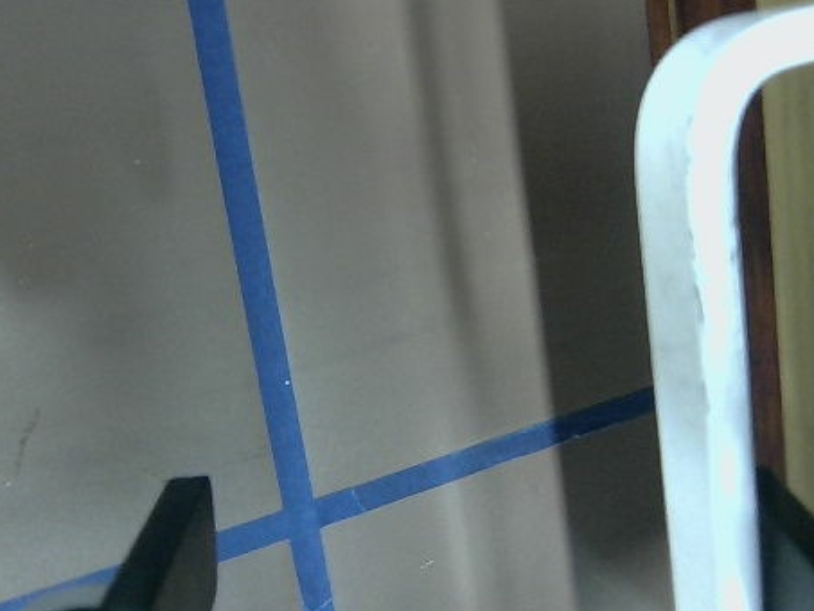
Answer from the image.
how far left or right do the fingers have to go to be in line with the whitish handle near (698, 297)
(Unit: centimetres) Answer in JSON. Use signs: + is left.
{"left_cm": -3.4}
